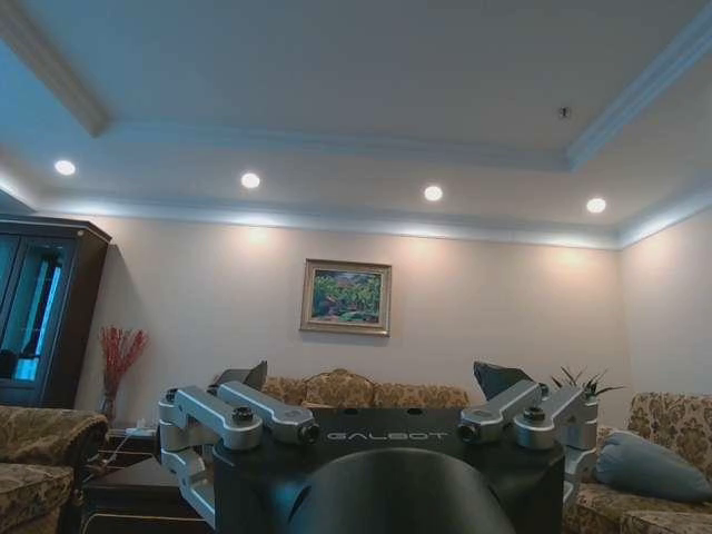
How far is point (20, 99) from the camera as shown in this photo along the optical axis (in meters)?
2.820

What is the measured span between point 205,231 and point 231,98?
1.577m

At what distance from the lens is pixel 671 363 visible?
349.7cm

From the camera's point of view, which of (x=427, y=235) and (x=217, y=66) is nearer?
(x=217, y=66)

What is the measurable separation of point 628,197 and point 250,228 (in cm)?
335.8

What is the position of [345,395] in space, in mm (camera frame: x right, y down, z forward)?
(-44, 1013, 3498)

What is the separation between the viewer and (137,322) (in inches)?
151.83

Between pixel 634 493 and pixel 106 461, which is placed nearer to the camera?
pixel 634 493

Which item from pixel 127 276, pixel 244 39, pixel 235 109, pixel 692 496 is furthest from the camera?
pixel 127 276

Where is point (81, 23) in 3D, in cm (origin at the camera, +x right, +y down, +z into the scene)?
(-144.7, -132.1, 232.0)

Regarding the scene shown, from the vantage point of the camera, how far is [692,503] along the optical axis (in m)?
1.973

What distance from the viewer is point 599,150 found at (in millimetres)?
2984

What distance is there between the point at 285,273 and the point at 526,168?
2237 millimetres

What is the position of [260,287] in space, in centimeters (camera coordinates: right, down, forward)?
(-82.6, 16.7, 400.9)

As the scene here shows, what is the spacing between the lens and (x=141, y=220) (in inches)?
162.49

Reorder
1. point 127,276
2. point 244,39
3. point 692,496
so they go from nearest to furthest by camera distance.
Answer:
1. point 692,496
2. point 244,39
3. point 127,276

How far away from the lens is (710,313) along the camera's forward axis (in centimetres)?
317.6

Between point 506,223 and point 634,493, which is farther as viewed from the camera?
point 506,223

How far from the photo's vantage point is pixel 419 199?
3965 millimetres

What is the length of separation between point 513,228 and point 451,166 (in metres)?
1.287

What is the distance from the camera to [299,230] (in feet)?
13.710

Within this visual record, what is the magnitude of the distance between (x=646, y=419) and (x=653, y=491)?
629mm

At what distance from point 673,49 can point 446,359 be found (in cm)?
268.7
